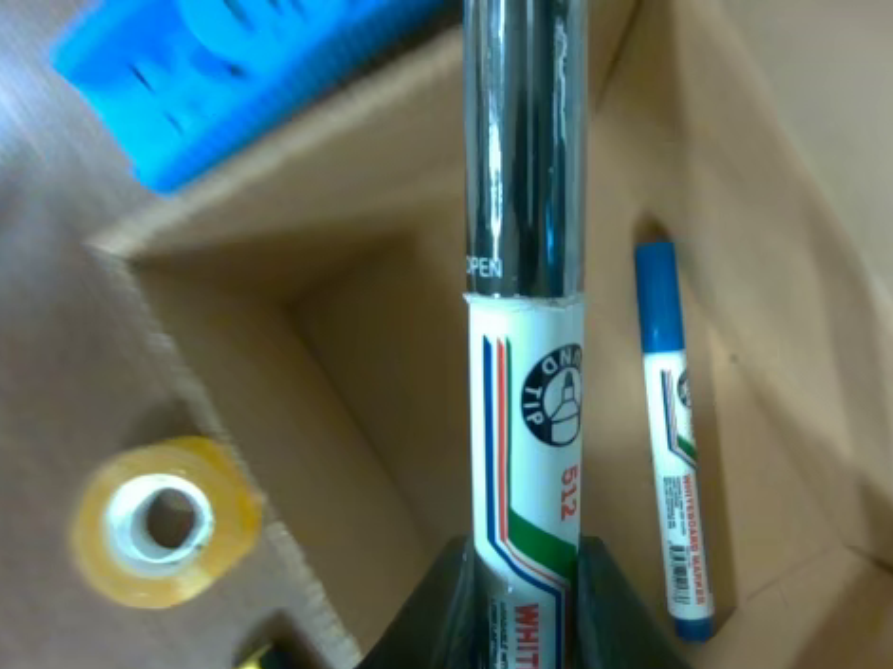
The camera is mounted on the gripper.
Which side of the yellow tape roll at x=145, y=571 would you tap to send it toward the middle of the picture, left or right?
Left.
An arrow drawn on the photo from the blue-capped marker at x=668, y=385 to the yellow tape roll at x=145, y=571 points which way horizontally, left or right?
Left.
If you ran np.flipud on the photo, which side would the blue-capped marker at x=668, y=385 appear on, left or right?
Right.
Turn the image a quarter turn anticlockwise: which of the blue-capped marker at x=668, y=385 or the yellow tape roll at x=145, y=571 is then nearer the right-hand edge?
The yellow tape roll.
